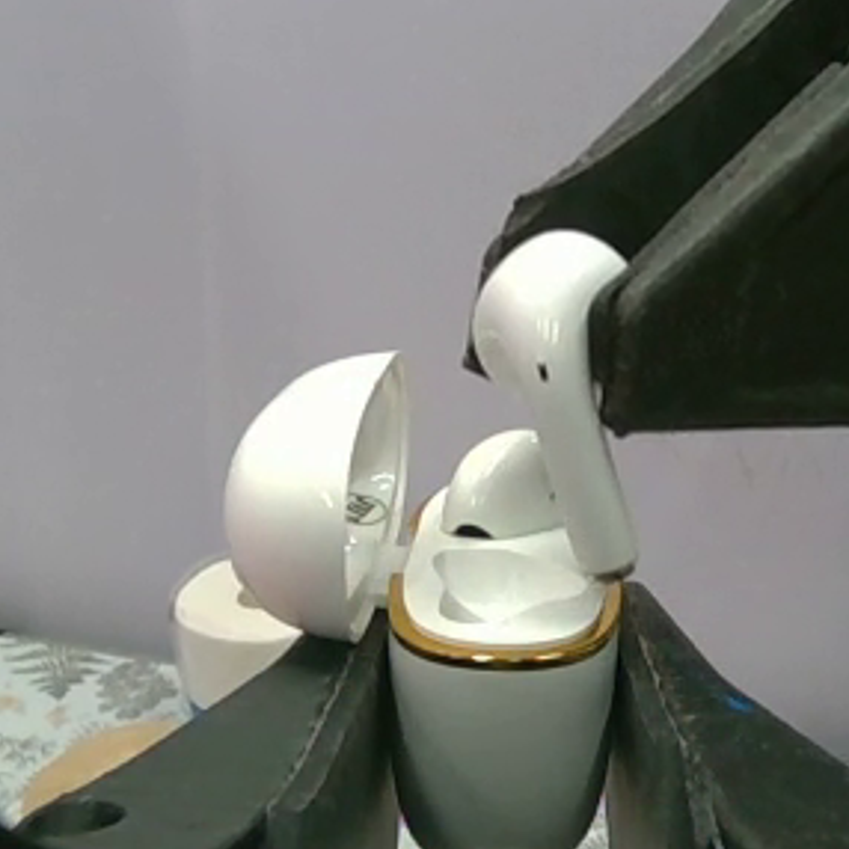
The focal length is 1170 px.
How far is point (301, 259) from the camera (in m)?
0.734
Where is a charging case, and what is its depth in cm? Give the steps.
Position in the image: (503, 633)
Edge pixels: (295, 385), (589, 820)
Apparent size = √((589 − 295)² + (820 − 385)²) = 525 px
Real size ≈ 5.3 cm
Depth = focal length × real size / apparent size = 1170 × 5.3 / 525 = 11.8 cm
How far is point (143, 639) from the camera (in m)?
0.882
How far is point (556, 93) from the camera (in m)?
0.662
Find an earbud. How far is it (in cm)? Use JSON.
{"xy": [535, 298], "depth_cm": 10.3}
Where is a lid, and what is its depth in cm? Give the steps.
Position in the image: (313, 491)
Edge pixels: (305, 631), (322, 367)
Apparent size = √((322 − 305)² + (631 − 367)²) = 265 px
Real size ≈ 2.6 cm
Depth = focal length × real size / apparent size = 1170 × 2.6 / 265 = 11.5 cm
